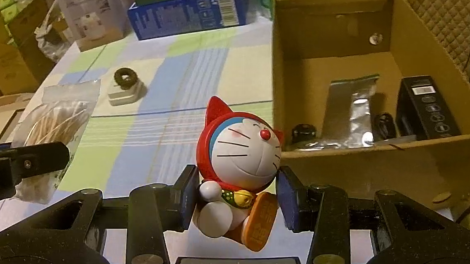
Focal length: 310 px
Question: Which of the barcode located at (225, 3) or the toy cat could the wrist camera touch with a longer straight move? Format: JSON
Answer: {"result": "the barcode"}

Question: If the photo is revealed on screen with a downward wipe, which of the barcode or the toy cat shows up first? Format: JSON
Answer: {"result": "the barcode"}

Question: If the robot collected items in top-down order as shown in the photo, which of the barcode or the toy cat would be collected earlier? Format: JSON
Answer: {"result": "the barcode"}

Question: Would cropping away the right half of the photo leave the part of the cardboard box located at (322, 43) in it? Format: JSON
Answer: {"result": "no"}

